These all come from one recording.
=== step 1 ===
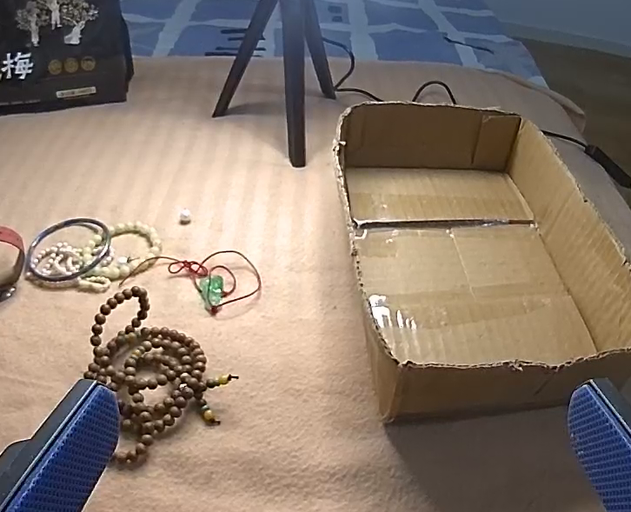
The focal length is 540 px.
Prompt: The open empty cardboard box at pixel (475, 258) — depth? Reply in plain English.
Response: The estimated depth of the open empty cardboard box at pixel (475, 258) from the camera is 0.386 m.

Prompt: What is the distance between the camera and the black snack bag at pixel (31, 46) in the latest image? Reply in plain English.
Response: The z-distance from the camera to the black snack bag at pixel (31, 46) in the latest image is 0.491 m.

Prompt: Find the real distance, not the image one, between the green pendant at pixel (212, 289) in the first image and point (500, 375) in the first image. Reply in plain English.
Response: The distance of the green pendant at pixel (212, 289) in the first image from point (500, 375) in the first image is about 0.199 m.

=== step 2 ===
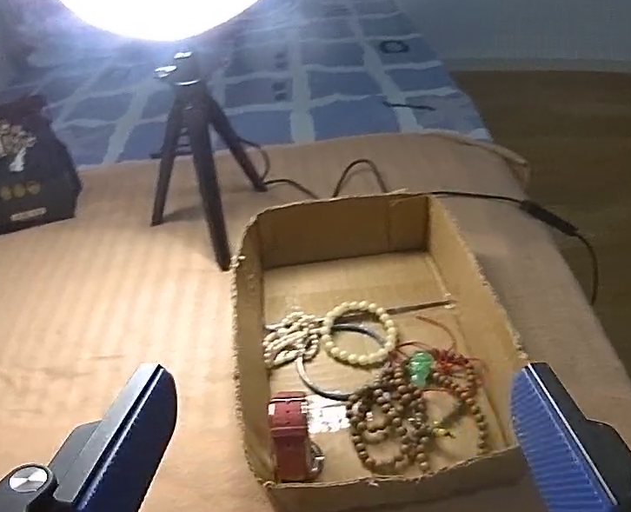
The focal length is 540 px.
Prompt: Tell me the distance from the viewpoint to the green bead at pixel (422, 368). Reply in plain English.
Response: The camera is separated from the green bead at pixel (422, 368) by 0.371 m.

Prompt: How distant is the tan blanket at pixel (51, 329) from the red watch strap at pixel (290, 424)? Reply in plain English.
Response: The straight-line distance between the red watch strap at pixel (290, 424) and the tan blanket at pixel (51, 329) is 0.281 m.

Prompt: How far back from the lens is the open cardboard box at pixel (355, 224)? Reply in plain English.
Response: Seen from the camera, the open cardboard box at pixel (355, 224) lies at a depth of 0.473 m.

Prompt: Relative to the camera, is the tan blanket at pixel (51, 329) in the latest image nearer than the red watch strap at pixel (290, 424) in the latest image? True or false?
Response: false

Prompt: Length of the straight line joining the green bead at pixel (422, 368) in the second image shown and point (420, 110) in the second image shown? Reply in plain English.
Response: Between the green bead at pixel (422, 368) in the second image shown and point (420, 110) in the second image shown, the distance is 0.495 m.

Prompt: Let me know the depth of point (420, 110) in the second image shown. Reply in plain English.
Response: Along the camera's viewing axis, point (420, 110) in the second image shown is 0.761 m out.

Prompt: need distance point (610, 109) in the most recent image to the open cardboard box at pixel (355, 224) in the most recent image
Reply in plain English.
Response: Measured in 3D, the distance from point (610, 109) in the most recent image to the open cardboard box at pixel (355, 224) in the most recent image is 1.377 m.

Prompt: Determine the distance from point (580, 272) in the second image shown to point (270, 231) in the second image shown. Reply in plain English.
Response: Between point (580, 272) in the second image shown and point (270, 231) in the second image shown, the distance is 0.701 m.

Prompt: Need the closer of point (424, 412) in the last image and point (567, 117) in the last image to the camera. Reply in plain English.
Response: Looking at point (424, 412) in the last image and point (567, 117) in the last image, the camera sits closer to point (424, 412) in the last image.

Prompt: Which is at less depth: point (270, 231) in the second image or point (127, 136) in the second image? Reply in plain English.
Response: Of point (270, 231) in the second image and point (127, 136) in the second image, the one in front from the camera's view is point (270, 231) in the second image.

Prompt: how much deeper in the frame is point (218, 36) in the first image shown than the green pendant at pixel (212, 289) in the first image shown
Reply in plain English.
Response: Taking the green pendant at pixel (212, 289) in the first image shown as the reference, point (218, 36) in the first image shown is farther away by 0.355 m.

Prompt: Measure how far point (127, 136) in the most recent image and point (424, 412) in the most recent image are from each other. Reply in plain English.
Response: The distance of point (127, 136) in the most recent image from point (424, 412) in the most recent image is about 0.632 m.

